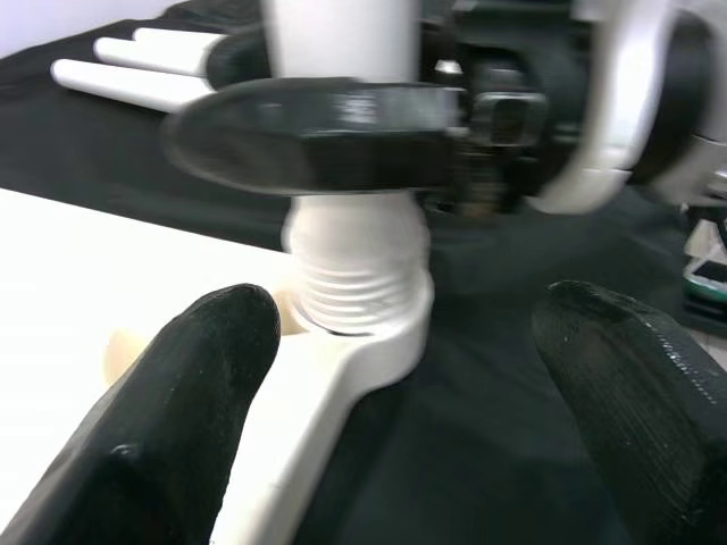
**Question:** Please report the distance between the lens and the spot at pixel (320, 308). Tell me briefly.
**Answer:** Depth: 169 mm.

**Question:** At what distance from the camera does the spot at pixel (166, 349) appear? Tell me briefly.
**Answer:** 67 mm from the camera.

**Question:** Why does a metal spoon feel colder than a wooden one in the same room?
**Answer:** Metal conducts heat away from your hand faster than wood does.

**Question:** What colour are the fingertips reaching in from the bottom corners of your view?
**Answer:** Black

**Question:** How far away does the spot at pixel (325, 218) sit from the point where this was shot? Tell me briefly.
**Answer:** 144 mm.

**Question:** Which has the lower depth value, the spot at pixel (193, 366) or the point located at (386, 334)? Answer in a sentence.
**Answer:** The spot at pixel (193, 366) is in front.

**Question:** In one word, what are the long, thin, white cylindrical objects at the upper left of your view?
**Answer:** Rods

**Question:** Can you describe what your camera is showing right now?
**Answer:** Two dark, rounded fingertips reach in from the lower left and lower right. Between and beyond them is a white upright part with a ribbed base, crossed by a glossy black piece with a rounded end. A bright white surface lies on the left, and dark material covers much of the background, with some white rods at the upper left.

